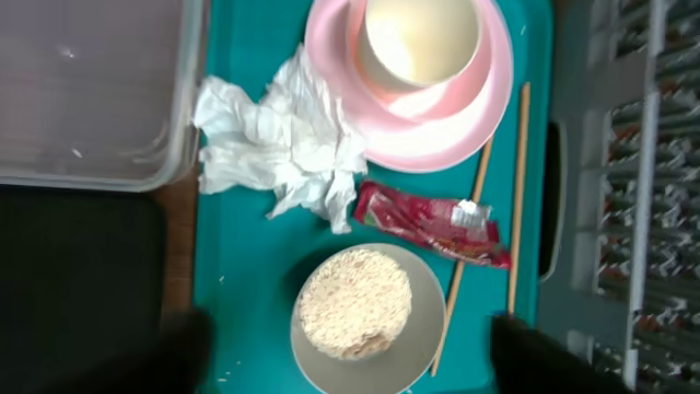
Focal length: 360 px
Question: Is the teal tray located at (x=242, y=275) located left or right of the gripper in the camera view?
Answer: left

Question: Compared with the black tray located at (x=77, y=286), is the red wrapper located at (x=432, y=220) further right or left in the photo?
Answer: right

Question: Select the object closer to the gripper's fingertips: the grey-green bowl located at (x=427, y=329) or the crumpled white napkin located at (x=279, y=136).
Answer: crumpled white napkin

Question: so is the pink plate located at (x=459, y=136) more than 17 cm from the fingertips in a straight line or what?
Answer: yes

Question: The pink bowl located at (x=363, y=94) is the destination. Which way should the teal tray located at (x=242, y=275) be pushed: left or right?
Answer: right

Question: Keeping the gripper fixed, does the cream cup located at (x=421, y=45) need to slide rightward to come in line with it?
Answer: no

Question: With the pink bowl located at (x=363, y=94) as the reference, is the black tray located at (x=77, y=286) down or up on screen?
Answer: down

